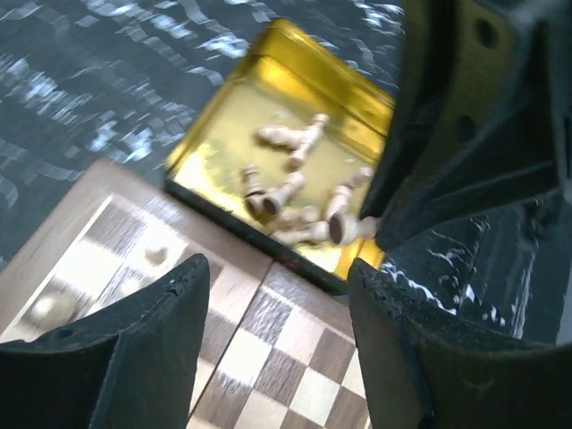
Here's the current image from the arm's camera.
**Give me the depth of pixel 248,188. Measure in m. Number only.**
0.308

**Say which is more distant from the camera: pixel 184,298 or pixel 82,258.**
pixel 82,258

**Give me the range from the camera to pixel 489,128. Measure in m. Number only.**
0.119

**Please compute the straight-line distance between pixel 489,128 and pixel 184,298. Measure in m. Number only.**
0.105

